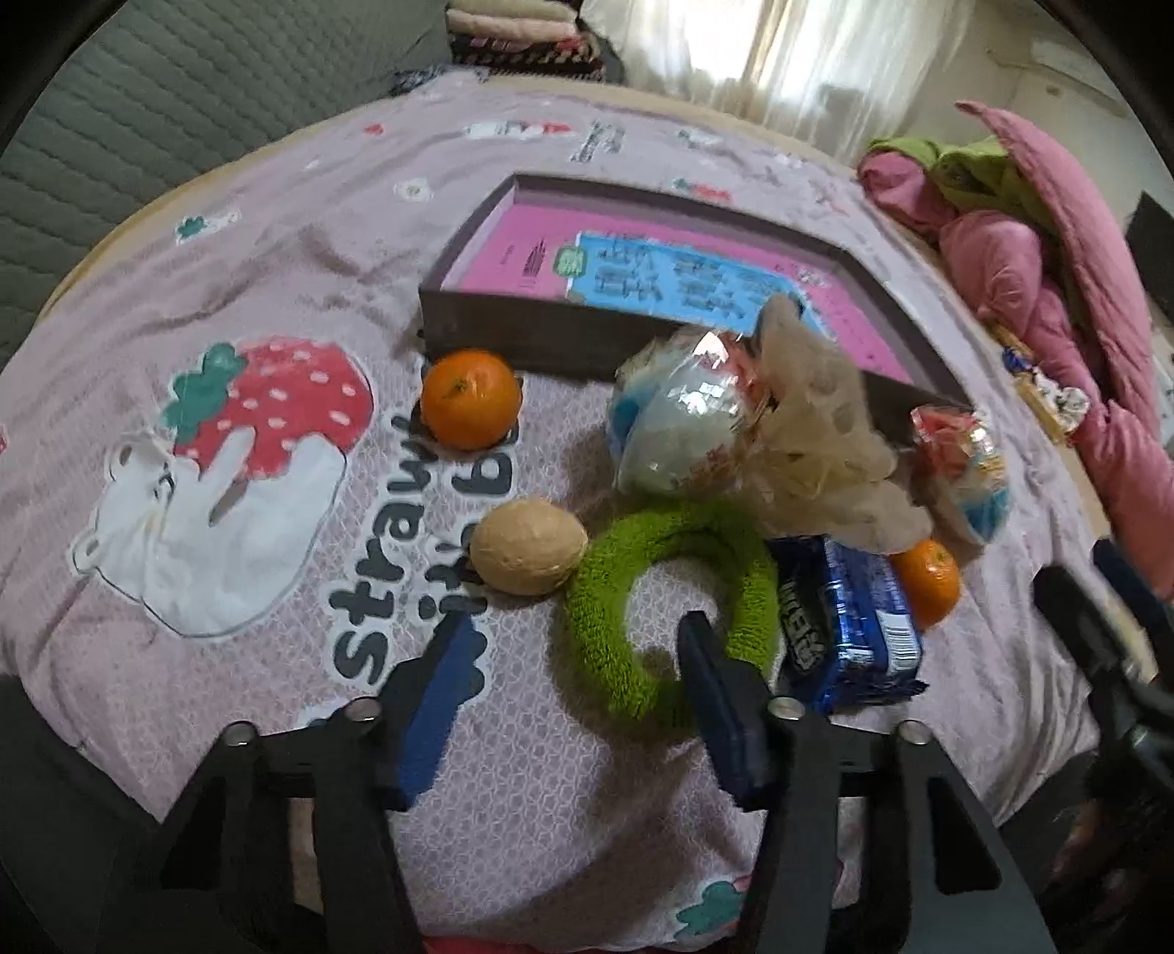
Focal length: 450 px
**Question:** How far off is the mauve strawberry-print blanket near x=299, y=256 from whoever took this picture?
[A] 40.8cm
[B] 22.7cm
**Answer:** B

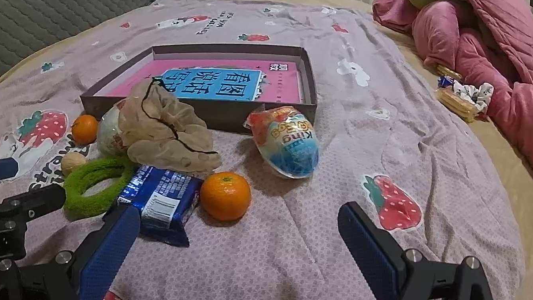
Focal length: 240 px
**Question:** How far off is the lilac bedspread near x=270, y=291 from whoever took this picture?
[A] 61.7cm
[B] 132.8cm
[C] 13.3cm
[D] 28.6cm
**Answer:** C

